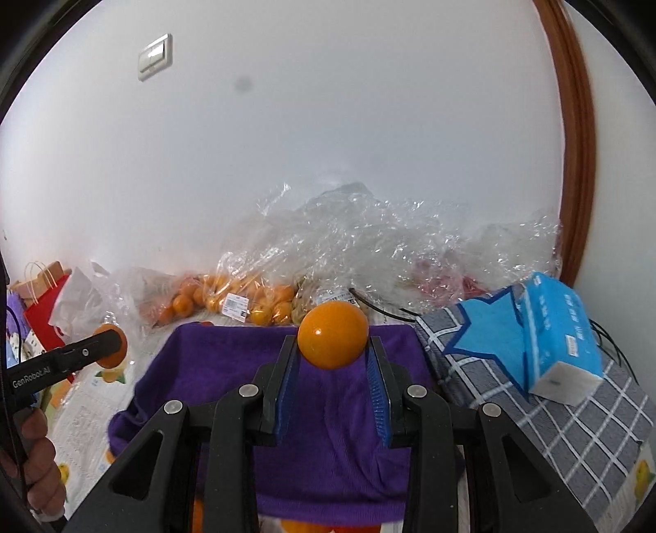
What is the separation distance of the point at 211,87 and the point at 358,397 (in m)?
0.510

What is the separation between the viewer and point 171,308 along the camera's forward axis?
1.259 ft

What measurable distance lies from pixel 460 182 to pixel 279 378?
414 millimetres

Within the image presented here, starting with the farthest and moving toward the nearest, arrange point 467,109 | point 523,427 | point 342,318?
point 467,109
point 523,427
point 342,318

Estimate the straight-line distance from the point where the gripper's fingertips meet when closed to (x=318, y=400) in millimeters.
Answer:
149

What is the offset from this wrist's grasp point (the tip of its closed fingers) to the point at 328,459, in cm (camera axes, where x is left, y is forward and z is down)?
(0.5, 5.6, 12.6)

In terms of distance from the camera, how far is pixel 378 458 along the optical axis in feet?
0.580

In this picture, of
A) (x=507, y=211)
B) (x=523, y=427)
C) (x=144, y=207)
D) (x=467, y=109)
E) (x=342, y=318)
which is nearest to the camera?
(x=342, y=318)

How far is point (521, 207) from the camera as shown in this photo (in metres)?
0.365

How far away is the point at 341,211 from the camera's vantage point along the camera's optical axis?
1.254ft

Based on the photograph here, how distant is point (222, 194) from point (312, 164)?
0.554 feet

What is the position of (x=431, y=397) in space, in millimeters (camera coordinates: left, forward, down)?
(-32, 71, 38)

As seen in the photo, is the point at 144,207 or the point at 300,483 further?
the point at 144,207

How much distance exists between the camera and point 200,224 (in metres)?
0.428

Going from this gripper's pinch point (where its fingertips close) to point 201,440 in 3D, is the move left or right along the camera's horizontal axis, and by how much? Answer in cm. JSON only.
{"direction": "left", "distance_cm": 4.3}

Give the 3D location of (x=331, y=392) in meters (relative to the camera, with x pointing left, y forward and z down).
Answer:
(0.002, 0.250, 0.120)

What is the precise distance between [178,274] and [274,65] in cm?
45.6

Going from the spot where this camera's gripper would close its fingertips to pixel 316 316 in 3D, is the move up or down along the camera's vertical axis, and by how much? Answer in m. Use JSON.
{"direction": "up", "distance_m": 0.020}

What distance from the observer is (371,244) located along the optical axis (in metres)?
0.378

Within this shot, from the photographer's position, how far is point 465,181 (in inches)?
14.20

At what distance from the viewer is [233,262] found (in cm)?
41.4

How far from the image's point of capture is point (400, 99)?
308 mm

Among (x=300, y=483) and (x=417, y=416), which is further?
(x=300, y=483)

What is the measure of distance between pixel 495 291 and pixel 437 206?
14.7cm

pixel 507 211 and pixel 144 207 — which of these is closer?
pixel 507 211

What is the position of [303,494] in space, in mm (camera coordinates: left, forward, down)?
(26, 156, 183)

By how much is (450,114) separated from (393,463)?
466 millimetres
